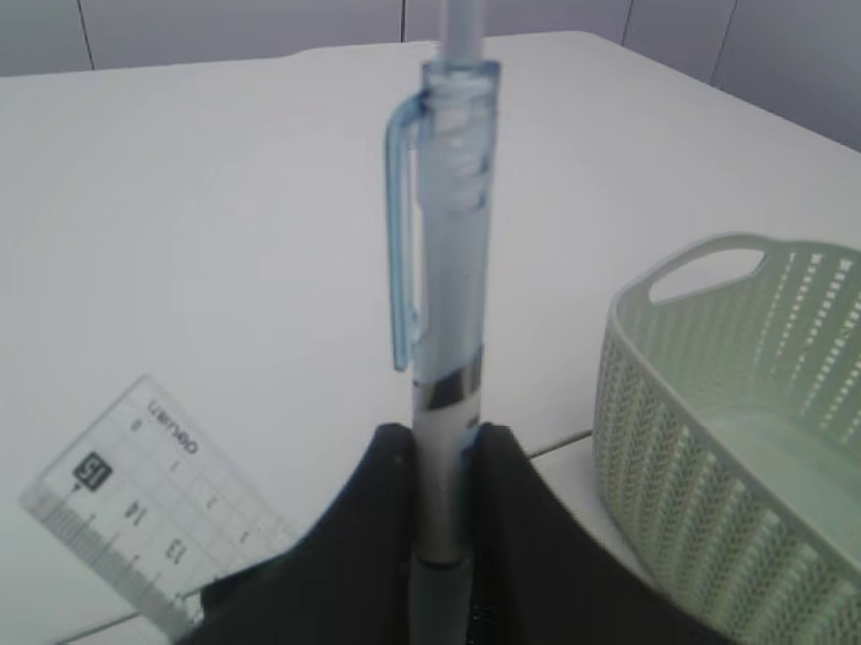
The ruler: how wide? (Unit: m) about 0.037 meters
